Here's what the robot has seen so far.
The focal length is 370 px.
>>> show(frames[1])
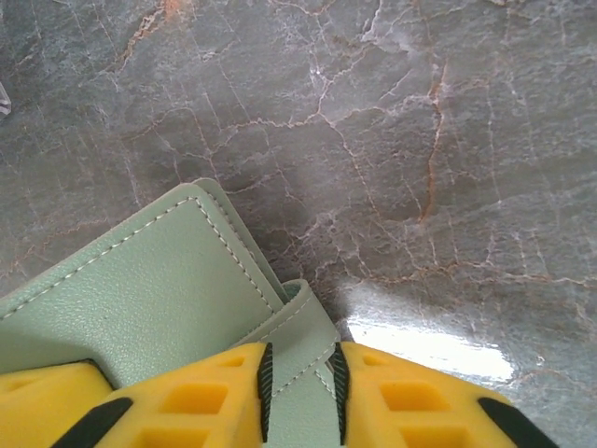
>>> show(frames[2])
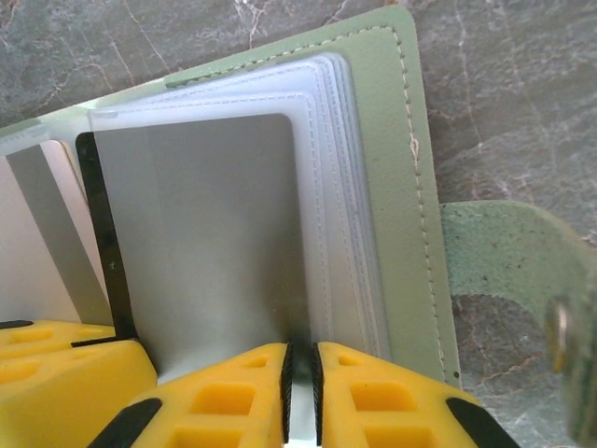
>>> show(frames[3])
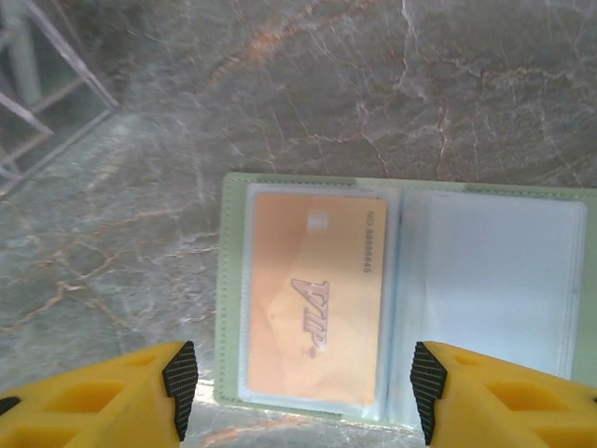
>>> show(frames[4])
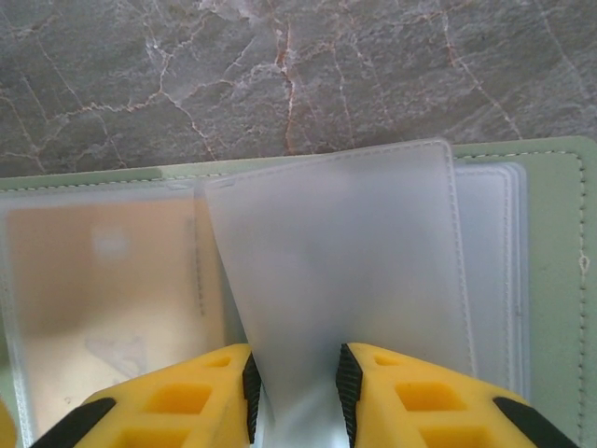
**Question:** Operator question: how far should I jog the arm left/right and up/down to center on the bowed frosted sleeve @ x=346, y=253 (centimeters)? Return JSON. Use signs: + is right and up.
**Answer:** {"right_cm": 1.0, "up_cm": 2.9}

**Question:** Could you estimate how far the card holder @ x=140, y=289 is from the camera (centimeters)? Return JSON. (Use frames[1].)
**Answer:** {"result_cm": 8.8}

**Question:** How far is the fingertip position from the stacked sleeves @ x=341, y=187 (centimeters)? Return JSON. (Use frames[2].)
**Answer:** {"result_cm": 4.5}

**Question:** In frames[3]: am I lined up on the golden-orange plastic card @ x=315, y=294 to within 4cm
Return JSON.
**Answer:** {"result": true}

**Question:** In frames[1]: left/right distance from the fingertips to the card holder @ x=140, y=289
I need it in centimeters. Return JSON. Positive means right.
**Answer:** {"right_cm": -4.0}

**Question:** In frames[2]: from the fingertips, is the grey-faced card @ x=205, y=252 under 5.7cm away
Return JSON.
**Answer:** {"result": true}

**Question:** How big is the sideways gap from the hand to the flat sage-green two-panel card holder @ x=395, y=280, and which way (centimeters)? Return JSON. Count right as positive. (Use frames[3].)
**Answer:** {"right_cm": 3.8}

